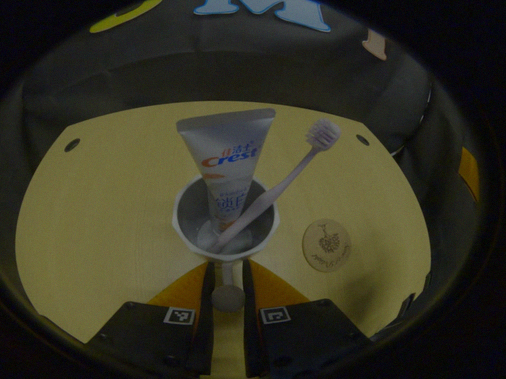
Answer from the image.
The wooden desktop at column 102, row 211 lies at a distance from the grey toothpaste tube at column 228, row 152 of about twenty-seven centimetres.
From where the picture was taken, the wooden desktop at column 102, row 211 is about nineteen centimetres away.
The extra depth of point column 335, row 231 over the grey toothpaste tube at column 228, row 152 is eighteen centimetres.
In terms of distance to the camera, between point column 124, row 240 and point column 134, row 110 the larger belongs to point column 134, row 110.
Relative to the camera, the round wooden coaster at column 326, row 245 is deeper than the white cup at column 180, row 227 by thirteen centimetres.
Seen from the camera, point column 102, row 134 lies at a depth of twenty-nine centimetres.
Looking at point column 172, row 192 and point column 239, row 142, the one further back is point column 172, row 192.
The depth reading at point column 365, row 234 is twenty-seven centimetres.
